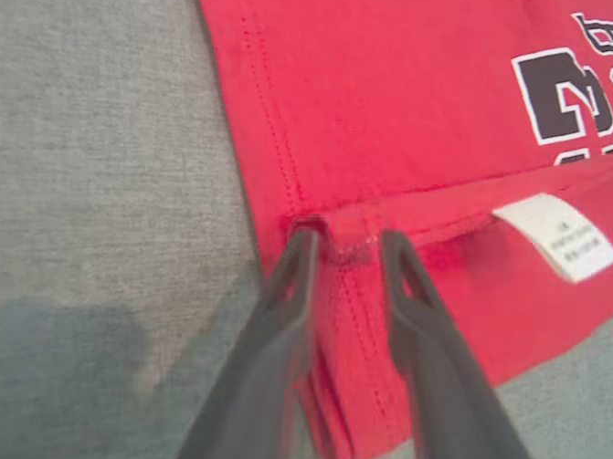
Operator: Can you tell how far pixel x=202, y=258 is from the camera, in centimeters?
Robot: 13.2 cm
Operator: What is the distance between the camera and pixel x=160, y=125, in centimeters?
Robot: 13.1 cm
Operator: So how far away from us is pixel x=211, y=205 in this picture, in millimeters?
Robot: 134 mm
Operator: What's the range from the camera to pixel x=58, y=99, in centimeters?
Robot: 12.2 cm
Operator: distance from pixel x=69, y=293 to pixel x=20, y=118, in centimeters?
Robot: 4.6 cm
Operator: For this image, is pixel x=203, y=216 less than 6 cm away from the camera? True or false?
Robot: false
